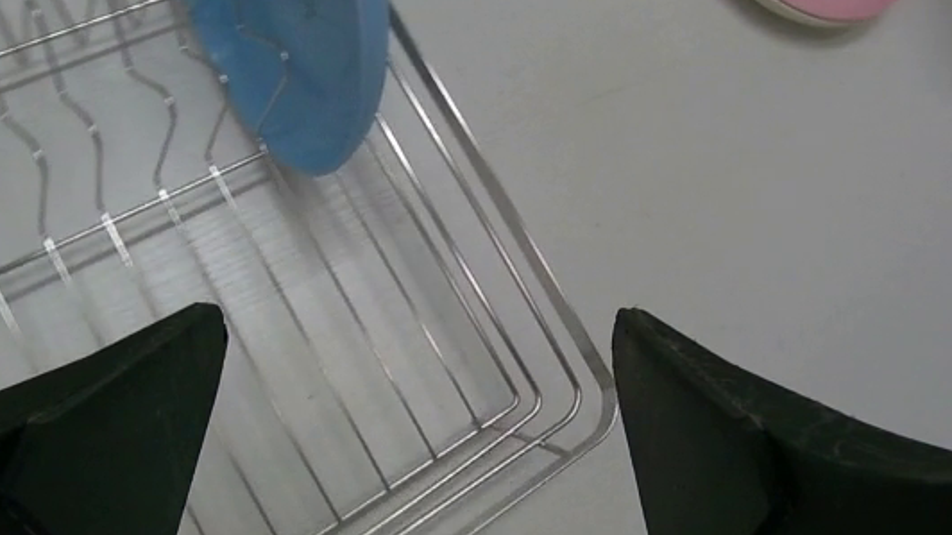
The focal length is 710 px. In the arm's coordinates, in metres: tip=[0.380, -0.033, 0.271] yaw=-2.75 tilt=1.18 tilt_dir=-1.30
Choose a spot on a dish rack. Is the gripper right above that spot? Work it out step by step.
Dish rack: pixel (77, 188)
Spot straight below the gripper: (309, 397)
Offset right in the image ≈ -0.132 m
Offset up in the image ≈ 0.110 m
Image right, in the arm's axes = (cos(yaw), sin(yaw)) = (cos(-2.75), sin(-2.75)) = (-0.924, -0.382)
Image up, in the arm's axes = (-sin(yaw), cos(yaw)) = (0.382, -0.924)
Move = offset right × image right + offset up × image up = -0.132 × (-0.924, -0.382) + 0.110 × (0.382, -0.924) = (0.164, -0.051) m
Target = tip + move = (0.380, -0.033) + (0.164, -0.051) = (0.544, -0.084) m
Length of the move = √(0.164² + (-0.051)²) = 0.172 m
Lined up (within 0.02 m)? 0.172 ≥ 0.02, so no
